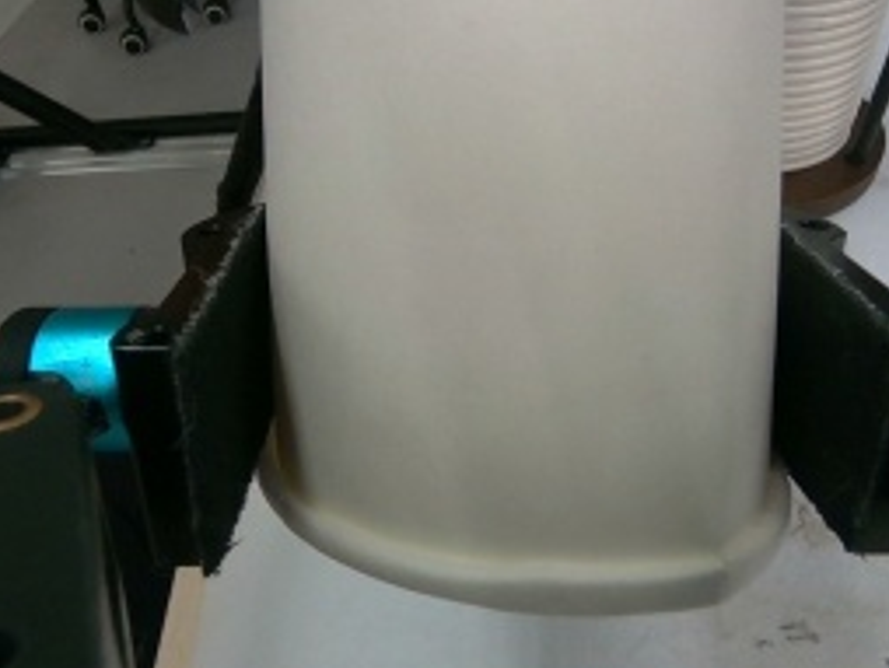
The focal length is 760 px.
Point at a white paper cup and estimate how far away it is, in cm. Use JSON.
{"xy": [519, 232], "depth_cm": 6.5}
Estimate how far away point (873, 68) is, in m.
0.352
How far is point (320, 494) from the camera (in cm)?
7.7
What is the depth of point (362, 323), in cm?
7.0
